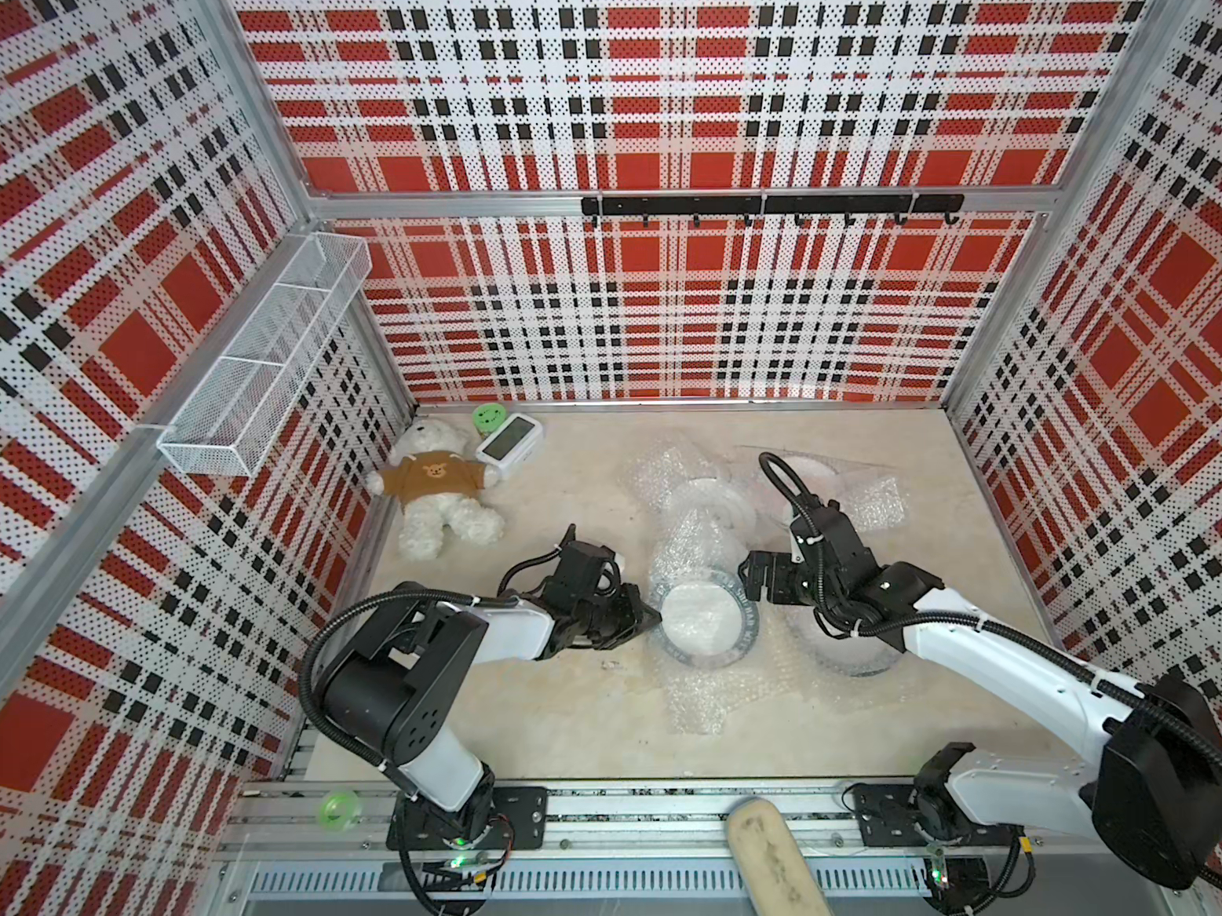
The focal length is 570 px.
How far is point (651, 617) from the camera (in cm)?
90.4
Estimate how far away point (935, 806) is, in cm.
65.3
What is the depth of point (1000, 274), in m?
1.04
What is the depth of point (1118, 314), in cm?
83.2
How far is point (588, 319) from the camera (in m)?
1.13
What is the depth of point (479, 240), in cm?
98.2
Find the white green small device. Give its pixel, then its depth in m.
(512, 440), 1.113 m
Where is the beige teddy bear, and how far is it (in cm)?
(431, 472), 101.5 cm
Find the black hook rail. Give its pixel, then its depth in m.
(947, 206), 0.895 m
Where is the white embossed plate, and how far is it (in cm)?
(704, 520), 93.2 cm
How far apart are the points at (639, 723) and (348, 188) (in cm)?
93.4
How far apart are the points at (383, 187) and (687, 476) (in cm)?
68.2
